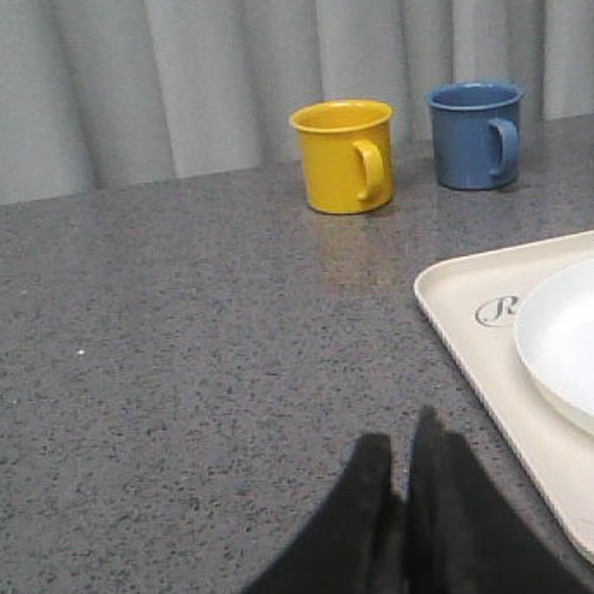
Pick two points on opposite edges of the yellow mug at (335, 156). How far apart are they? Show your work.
Real size: about 6.5 cm
Edges: (303, 156), (389, 156)
Apparent size = 389 - 303 = 86 px
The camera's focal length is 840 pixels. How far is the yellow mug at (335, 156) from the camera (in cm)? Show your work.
Depth = focal length * real size / apparent size = 840 * 6.5 / 86 = 63.5 cm
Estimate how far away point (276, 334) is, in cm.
47.9
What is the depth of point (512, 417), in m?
0.390
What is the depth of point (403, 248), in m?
0.572
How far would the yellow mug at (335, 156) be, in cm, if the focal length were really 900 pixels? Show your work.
Depth = focal length * real size / apparent size = 900 * 6.5 / 86 = 68.0 cm
